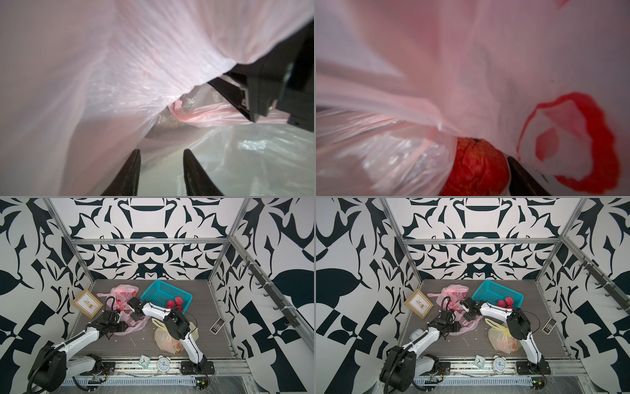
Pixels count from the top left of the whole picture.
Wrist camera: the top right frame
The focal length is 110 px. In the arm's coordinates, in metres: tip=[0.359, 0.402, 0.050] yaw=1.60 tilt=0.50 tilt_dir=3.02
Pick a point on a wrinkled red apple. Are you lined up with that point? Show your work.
Wrinkled red apple: pixel (477, 169)
Going straight down, the gripper lands at: (468, 161)
Gap right in the picture ≈ 0.004 m
Gap up in the picture ≈ 0.004 m
Picture right, in the arm's axes = (cos(yaw), sin(yaw)) = (cos(1.60), sin(1.60)) = (-0.029, 1.000)
Picture up, in the arm's axes = (-sin(yaw), cos(yaw)) = (-1.000, -0.029)
Move = gap right × picture right + gap up × picture up = 0.004 × (-0.029, 1.000) + 0.004 × (-1.000, -0.029) = (-0.004, 0.004) m
New position = tip + move = (0.359, 0.402) + (-0.004, 0.004) = (0.355, 0.406) m
Length of the move = √((-0.004)² + 0.004²) = 0.006 m
Lined up (within 0.02 m)? 0.006 < 0.02, so yes
